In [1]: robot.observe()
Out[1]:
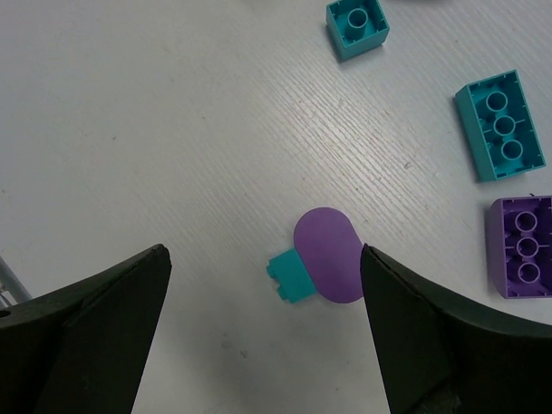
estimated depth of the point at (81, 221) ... 276 millimeters
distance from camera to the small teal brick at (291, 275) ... 225 millimeters
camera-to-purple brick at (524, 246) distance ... 223 millimeters
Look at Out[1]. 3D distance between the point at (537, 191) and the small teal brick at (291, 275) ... 178 millimeters
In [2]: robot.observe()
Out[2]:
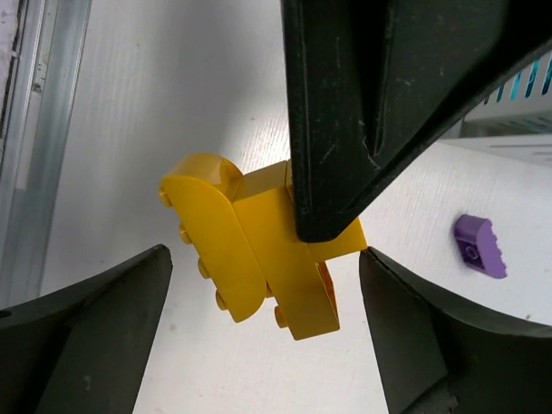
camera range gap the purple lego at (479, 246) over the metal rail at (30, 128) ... 59 millimeters
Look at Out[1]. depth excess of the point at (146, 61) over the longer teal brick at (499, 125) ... 43 millimeters
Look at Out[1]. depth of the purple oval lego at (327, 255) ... 221 millimeters
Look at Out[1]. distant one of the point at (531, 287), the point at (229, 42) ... the point at (229, 42)
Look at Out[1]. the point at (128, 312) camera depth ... 110 millimeters
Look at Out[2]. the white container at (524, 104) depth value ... 249 millimeters
